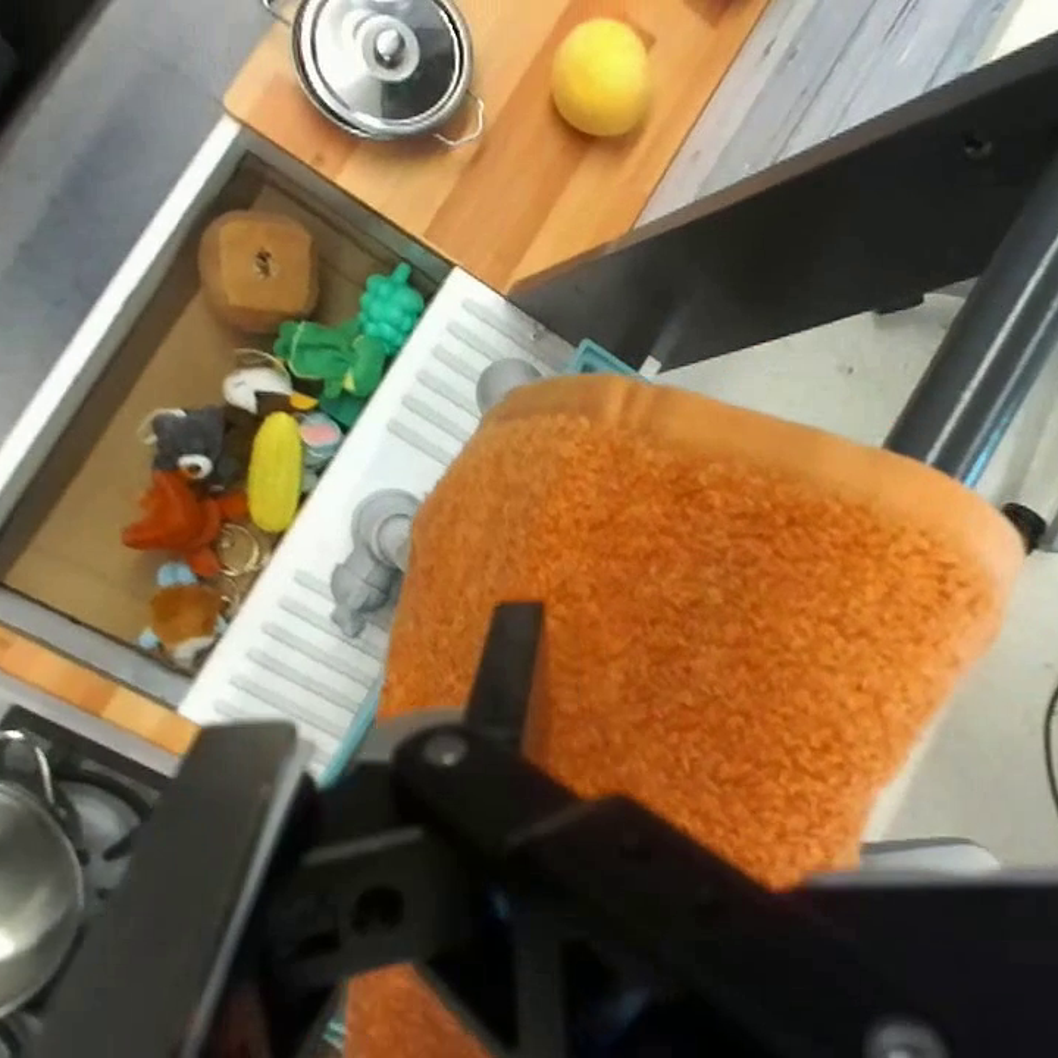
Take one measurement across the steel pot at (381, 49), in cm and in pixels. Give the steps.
True size: about 9.6 cm
Edges: (297, 73), (470, 73)
Apparent size = 470 - 297 = 173 px
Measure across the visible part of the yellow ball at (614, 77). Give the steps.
True size: about 5.8 cm
Edges: (553, 77), (650, 77)
Apparent size = 650 - 553 = 97 px
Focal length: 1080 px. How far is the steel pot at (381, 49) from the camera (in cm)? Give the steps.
Depth = focal length * true size / apparent size = 1080 * 9.6 / 173 = 59.9 cm
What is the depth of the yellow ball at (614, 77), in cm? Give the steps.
Depth = focal length * true size / apparent size = 1080 * 5.8 / 97 = 64.6 cm
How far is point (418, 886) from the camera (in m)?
0.102
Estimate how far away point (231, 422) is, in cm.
69.0
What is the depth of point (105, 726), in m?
0.614
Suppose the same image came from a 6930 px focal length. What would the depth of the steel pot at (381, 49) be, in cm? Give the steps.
Depth = focal length * true size / apparent size = 6930 * 9.6 / 173 = 384.6 cm
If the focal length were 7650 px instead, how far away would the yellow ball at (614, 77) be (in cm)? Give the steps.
Depth = focal length * true size / apparent size = 7650 * 5.8 / 97 = 457.4 cm
